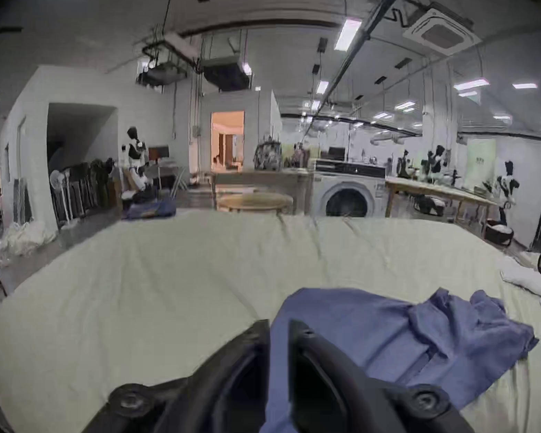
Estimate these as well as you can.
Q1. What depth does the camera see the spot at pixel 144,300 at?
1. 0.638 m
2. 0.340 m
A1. 2

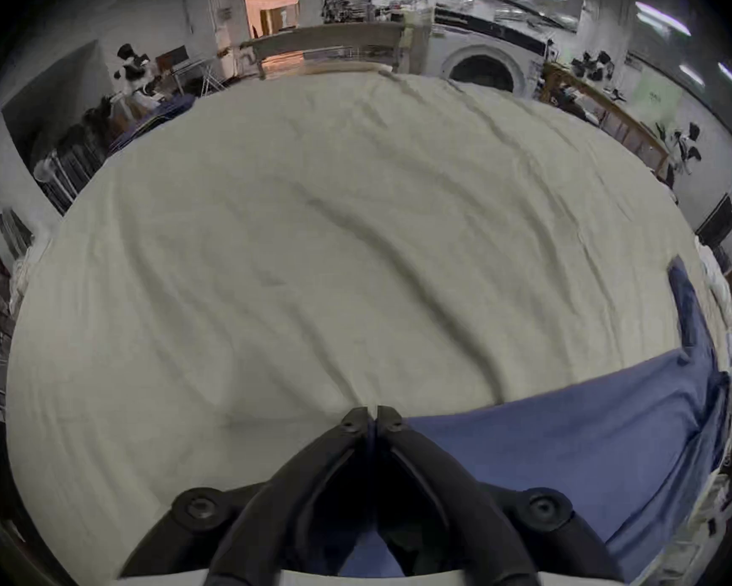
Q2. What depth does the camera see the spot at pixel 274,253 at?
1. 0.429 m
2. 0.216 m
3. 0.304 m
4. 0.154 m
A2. 4

